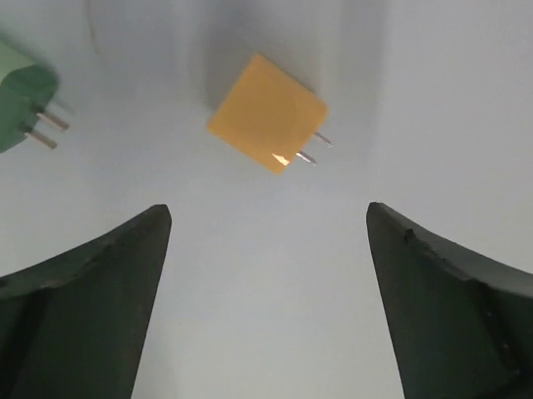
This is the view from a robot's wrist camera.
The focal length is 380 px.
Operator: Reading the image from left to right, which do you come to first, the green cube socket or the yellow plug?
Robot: the green cube socket
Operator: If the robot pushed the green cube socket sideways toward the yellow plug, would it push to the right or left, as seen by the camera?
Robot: right
